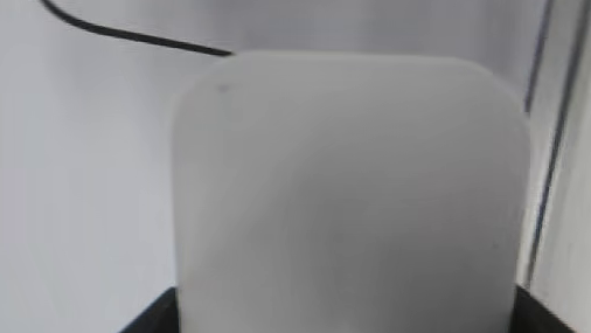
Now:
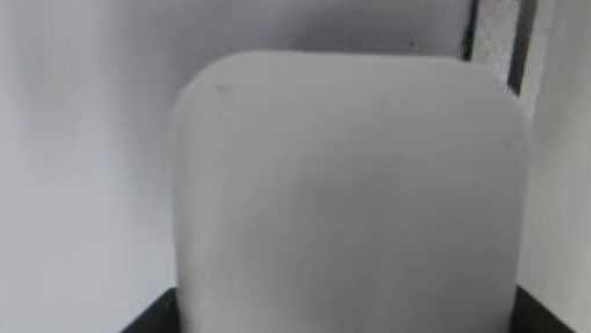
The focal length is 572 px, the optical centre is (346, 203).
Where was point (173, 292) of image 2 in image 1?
on the gripper
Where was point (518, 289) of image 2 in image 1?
on the gripper
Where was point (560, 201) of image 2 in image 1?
out of view
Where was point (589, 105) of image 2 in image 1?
out of view
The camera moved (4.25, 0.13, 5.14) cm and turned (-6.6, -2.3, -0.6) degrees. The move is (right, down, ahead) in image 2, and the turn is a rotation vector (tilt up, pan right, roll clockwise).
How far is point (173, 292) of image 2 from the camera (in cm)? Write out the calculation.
Match in image 1: it moves with the camera, so can't triangulate
Depth by eye ≈ 11.3 cm
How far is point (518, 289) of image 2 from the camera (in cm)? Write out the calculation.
Match in image 1: it moves with the camera, so can't triangulate
Depth by eye ≈ 11.5 cm
